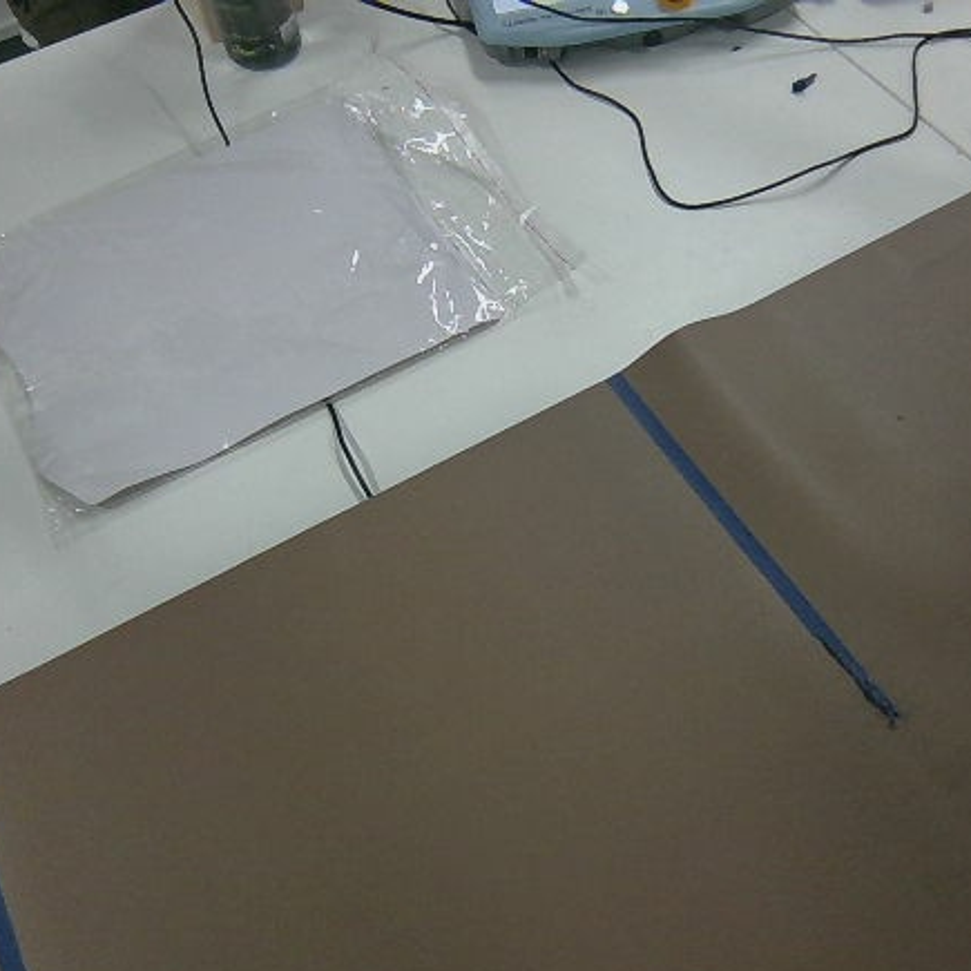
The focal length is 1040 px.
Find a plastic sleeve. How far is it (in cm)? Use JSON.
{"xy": [244, 293], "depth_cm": 79.0}
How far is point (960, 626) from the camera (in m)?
0.525
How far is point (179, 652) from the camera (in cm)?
53.5
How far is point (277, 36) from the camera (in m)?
0.936
